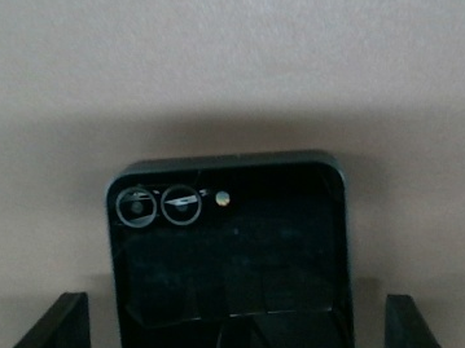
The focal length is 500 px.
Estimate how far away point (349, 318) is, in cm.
14.3
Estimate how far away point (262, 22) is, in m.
0.151
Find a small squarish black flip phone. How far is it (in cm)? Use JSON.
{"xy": [232, 299], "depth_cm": 14.2}
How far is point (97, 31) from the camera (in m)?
0.152
